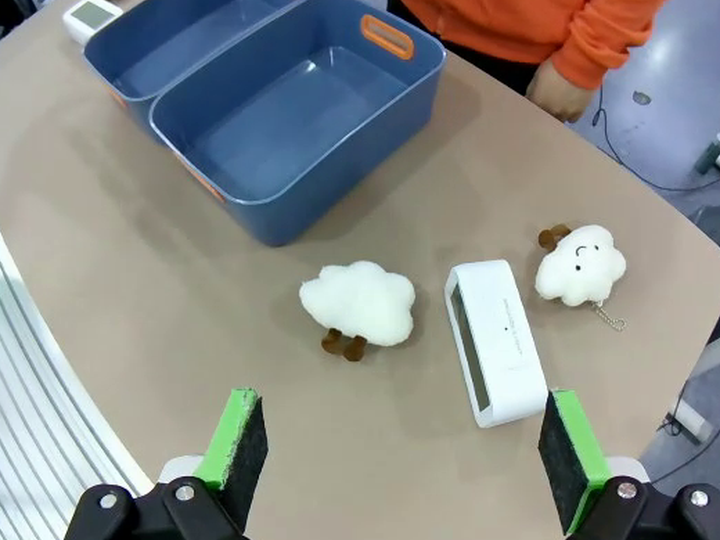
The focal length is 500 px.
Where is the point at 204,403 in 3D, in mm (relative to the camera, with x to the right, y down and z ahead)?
(-147, 124, 444)

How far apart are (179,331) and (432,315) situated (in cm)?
24.9

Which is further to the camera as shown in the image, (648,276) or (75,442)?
(75,442)

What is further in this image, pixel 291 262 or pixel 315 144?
pixel 315 144

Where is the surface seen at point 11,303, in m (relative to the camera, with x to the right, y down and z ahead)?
(-0.557, 0.053, 0.666)

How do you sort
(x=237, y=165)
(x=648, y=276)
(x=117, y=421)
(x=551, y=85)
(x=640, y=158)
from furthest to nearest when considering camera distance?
1. (x=640, y=158)
2. (x=551, y=85)
3. (x=237, y=165)
4. (x=648, y=276)
5. (x=117, y=421)

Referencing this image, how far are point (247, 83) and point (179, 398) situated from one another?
0.364m

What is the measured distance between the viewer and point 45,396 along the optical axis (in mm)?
603

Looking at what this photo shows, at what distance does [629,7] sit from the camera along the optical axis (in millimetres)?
470

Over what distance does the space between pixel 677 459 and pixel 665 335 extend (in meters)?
1.076

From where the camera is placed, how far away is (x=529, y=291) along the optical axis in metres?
0.475

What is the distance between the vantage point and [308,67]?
60.8cm

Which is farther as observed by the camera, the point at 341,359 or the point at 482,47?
the point at 482,47

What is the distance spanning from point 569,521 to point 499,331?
0.974 feet

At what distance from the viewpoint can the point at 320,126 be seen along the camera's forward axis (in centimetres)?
56.4

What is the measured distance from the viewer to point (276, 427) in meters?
0.432

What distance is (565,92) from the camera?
62.2cm

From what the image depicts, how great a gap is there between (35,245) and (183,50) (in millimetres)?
336

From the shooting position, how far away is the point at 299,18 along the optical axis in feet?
1.805

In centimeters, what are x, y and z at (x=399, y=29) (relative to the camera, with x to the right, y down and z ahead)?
(4.2, -27.2, 52.3)

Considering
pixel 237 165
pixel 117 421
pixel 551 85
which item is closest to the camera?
pixel 117 421

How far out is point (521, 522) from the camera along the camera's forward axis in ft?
1.260

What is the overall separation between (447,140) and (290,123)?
184mm
